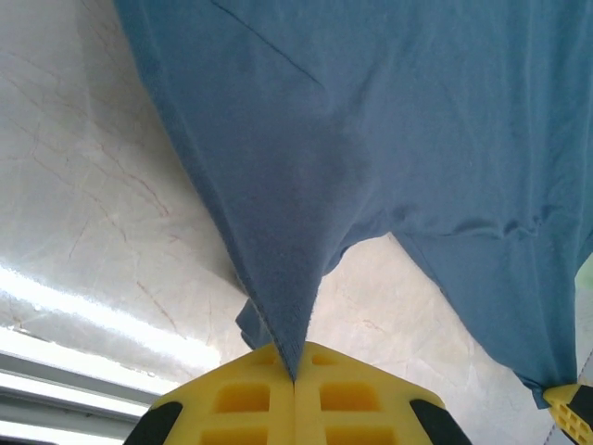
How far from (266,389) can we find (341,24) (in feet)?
0.646

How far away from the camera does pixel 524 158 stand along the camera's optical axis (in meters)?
0.319

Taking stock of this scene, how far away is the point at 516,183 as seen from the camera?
12.70 inches

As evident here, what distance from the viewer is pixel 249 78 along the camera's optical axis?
0.606 ft

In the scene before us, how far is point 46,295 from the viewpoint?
159 mm

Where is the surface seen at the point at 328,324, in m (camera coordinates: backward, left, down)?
(-0.260, -0.027, 0.072)

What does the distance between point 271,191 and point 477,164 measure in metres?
0.184

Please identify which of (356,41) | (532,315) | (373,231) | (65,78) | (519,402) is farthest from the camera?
(519,402)

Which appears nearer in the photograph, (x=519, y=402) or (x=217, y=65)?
(x=217, y=65)

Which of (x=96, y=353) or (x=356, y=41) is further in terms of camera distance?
(x=356, y=41)

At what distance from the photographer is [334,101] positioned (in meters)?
0.211

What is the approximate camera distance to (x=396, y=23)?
0.712 ft

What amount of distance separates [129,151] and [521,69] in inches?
11.67

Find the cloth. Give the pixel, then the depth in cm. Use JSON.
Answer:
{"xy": [306, 185], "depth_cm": 20.7}

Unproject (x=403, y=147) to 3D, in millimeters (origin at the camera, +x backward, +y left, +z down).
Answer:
(-247, -76, -52)

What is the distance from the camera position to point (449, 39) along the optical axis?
241 mm

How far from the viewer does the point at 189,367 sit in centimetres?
20.7

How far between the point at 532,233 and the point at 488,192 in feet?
0.319
